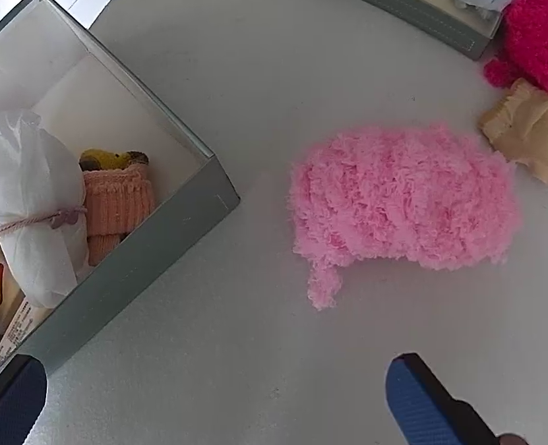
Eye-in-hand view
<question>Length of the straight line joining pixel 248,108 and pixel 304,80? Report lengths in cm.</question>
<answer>Close to 4.9 cm.</answer>
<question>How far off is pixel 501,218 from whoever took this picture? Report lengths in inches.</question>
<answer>Roughly 8.6 in from the viewpoint.</answer>
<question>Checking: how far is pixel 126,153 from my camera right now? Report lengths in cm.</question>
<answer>Roughly 26.9 cm from the viewpoint.</answer>
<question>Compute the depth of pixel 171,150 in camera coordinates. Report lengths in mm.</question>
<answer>The depth is 289 mm.</answer>
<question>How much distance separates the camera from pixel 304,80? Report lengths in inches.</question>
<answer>Around 11.7 in.</answer>
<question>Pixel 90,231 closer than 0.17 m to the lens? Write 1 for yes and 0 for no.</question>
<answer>0</answer>
